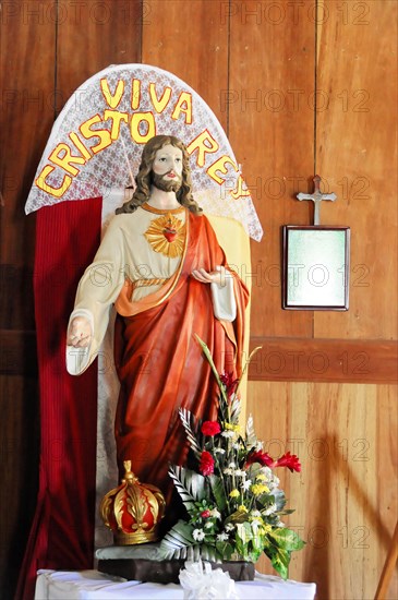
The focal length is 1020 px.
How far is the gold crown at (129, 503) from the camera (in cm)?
353.1
